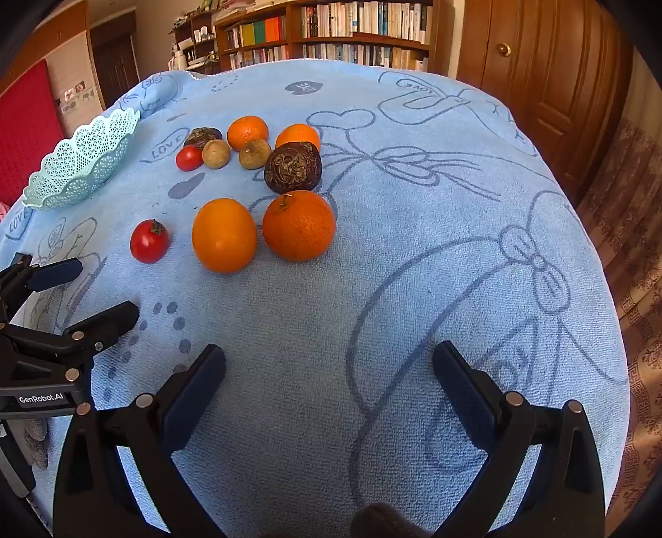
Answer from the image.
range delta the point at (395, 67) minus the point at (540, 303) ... 74.1 centimeters.
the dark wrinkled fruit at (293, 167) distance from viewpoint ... 15.5 centimeters.
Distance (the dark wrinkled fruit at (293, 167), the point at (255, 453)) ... 16.1 centimeters.
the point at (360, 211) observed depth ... 16.1 centimeters.
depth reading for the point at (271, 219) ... 12.3 centimeters.
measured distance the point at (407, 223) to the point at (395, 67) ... 118.0 centimeters.
